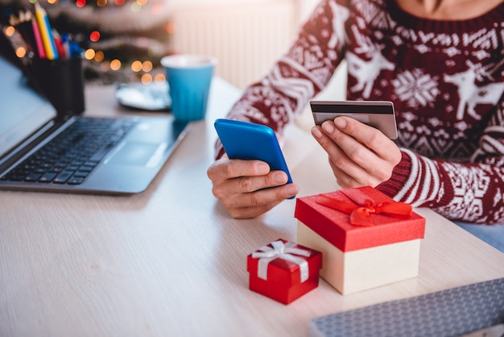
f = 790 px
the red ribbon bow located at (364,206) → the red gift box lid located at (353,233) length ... 47 mm.
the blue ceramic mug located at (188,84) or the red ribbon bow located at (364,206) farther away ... The blue ceramic mug.
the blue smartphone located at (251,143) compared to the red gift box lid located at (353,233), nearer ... The red gift box lid.
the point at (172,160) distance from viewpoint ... 1094 mm.
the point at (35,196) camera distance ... 963 mm.
